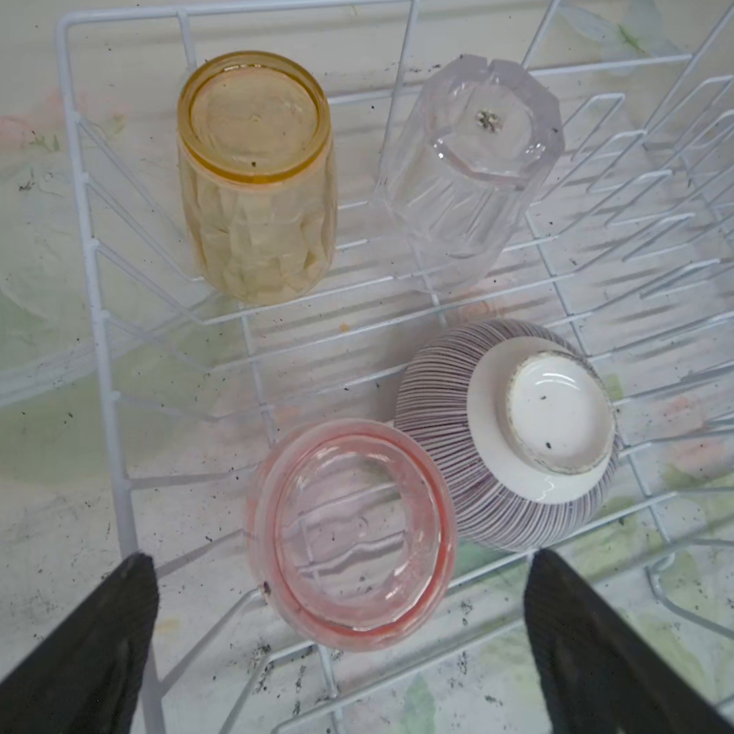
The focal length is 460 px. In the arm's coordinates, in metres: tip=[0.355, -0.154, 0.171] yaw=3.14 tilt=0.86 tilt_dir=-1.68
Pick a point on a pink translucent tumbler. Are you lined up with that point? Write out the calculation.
Pink translucent tumbler: at (350, 535)
Spot straight below the gripper: (305, 546)
Offset right in the image ≈ 0.023 m
Offset up in the image ≈ 0.004 m
Image right, in the arm's axes = (cos(yaw), sin(yaw)) = (cos(3.14), sin(3.14)) = (-1.000, 0.002)
Image up, in the arm's axes = (-sin(yaw), cos(yaw)) = (-0.002, -1.000)
Move = offset right × image right + offset up × image up = 0.023 × (-1.000, 0.002) + 0.004 × (-0.002, -1.000) = (-0.023, -0.004) m
Target = tip + move = (0.355, -0.154) + (-0.023, -0.004) = (0.332, -0.158) m
Distance to move = √((-0.023)² + (-0.004)²) = 0.023 m
Lined up (within 0.02 m)? 0.023 ≥ 0.02, so no
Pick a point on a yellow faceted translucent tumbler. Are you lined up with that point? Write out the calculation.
Yellow faceted translucent tumbler: at (254, 183)
Spot straight below the gripper: (305, 546)
Offset right in the image ≈ -0.027 m
Offset up in the image ≈ 0.126 m
Image right, in the arm's axes = (cos(yaw), sin(yaw)) = (cos(3.14), sin(3.14)) = (-1.000, 0.002)
Image up, in the arm's axes = (-sin(yaw), cos(yaw)) = (-0.002, -1.000)
Move = offset right × image right + offset up × image up = -0.027 × (-1.000, 0.002) + 0.126 × (-0.002, -1.000) = (0.027, -0.126) m
Target = tip + move = (0.355, -0.154) + (0.027, -0.126) = (0.382, -0.280) m
Distance to move = √(0.027² + (-0.126)²) = 0.129 m
Lined up (within 0.02 m)? 0.129 ≥ 0.02, so no
